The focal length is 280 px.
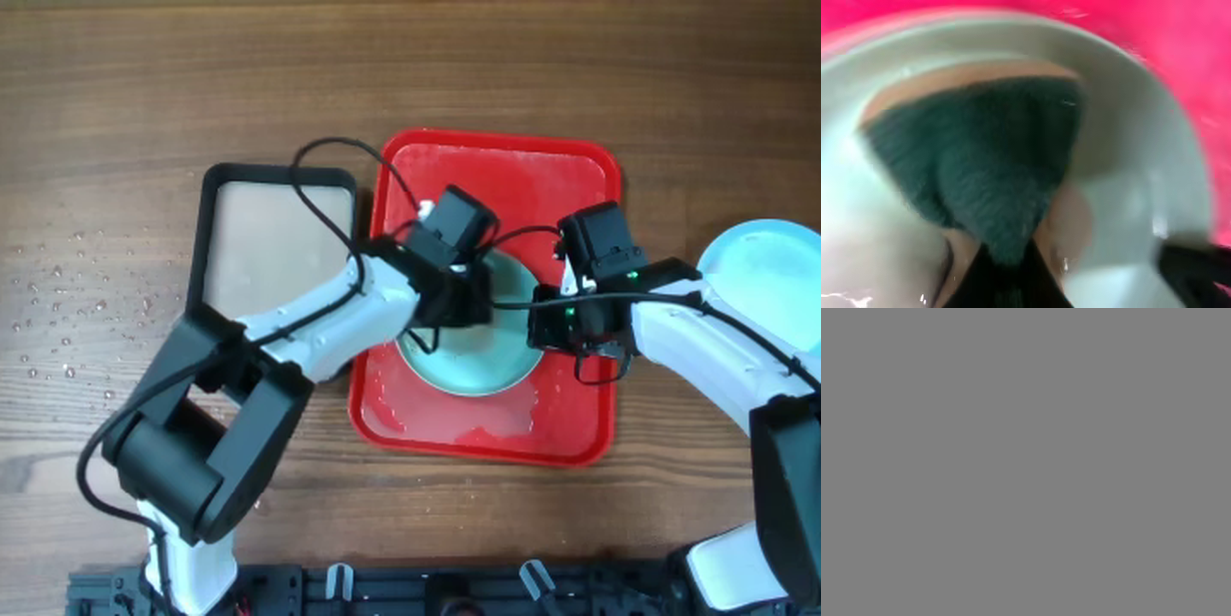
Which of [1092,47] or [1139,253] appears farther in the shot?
[1139,253]

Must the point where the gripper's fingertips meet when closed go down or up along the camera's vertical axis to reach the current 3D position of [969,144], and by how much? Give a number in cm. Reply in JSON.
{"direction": "up", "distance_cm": 3.7}

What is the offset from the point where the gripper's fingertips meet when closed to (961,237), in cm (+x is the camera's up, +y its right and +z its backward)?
(0.4, -1.7, -0.4)

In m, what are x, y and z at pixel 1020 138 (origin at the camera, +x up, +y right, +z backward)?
(0.005, -0.002, -0.100)

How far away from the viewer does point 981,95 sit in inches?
3.64

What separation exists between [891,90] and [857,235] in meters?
0.051

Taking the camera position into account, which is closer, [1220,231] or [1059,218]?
[1059,218]

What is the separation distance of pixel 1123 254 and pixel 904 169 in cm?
10.4

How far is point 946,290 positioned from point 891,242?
2.8cm

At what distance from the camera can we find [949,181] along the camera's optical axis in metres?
0.093

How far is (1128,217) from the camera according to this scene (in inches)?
5.11

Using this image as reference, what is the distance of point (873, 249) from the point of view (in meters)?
0.093

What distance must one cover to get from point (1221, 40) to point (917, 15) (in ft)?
0.438

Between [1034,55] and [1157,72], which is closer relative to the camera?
[1034,55]

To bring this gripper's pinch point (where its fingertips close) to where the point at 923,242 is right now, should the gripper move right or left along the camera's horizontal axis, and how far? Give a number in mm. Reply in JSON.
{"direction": "left", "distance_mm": 31}

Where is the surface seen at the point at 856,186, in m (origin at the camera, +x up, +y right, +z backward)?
(-0.011, -0.057, -0.089)

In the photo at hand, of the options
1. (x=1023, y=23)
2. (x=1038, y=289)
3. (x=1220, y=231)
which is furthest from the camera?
(x=1220, y=231)

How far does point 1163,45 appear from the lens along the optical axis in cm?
12.0

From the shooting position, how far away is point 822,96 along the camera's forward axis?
3.11 inches

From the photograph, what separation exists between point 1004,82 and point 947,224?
0.053 m

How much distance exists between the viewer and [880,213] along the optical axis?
0.093m

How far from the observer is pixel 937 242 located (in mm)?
100

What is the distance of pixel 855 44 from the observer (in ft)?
0.254

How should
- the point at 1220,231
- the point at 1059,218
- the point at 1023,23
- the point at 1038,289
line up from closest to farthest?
the point at 1038,289 < the point at 1023,23 < the point at 1059,218 < the point at 1220,231

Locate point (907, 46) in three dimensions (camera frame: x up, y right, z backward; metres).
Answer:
(0.033, -0.036, -0.082)

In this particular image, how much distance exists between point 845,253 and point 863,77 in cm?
6.0

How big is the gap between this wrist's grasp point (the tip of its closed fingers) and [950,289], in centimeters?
2.9
